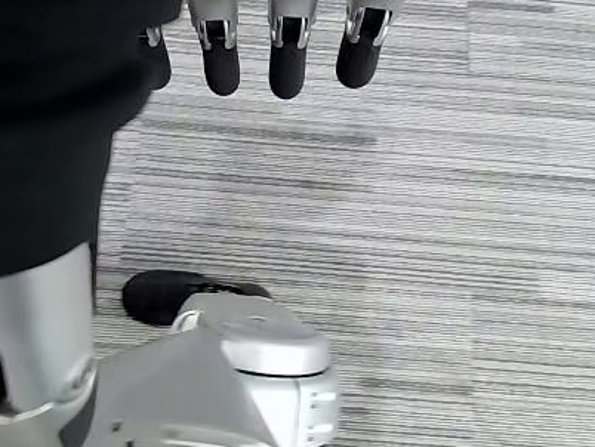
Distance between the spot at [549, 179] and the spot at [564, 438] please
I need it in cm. 31.9 cm.
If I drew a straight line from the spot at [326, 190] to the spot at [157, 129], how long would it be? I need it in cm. 24.1 cm.
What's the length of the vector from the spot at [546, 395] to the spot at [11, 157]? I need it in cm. 68.2 cm.
